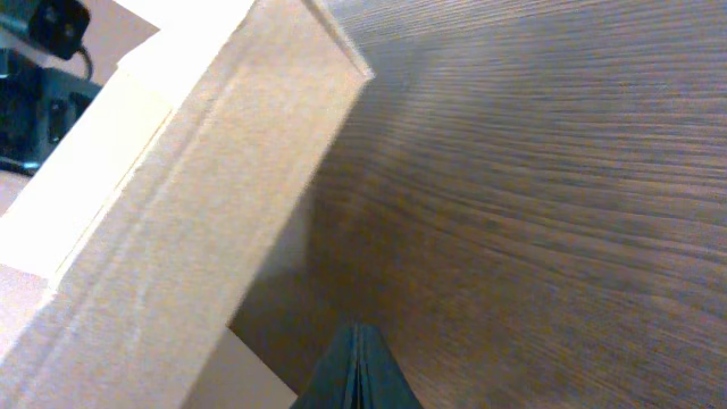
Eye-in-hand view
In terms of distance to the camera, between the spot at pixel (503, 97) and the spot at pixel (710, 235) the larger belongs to the spot at pixel (503, 97).
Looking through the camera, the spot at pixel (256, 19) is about 85 mm away.
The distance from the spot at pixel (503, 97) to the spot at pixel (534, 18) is 38 mm.
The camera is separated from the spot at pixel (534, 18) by 163 mm.
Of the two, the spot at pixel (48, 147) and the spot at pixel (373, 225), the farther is the spot at pixel (48, 147).
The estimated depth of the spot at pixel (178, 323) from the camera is 84 mm.
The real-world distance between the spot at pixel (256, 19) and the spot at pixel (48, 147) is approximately 227 mm.
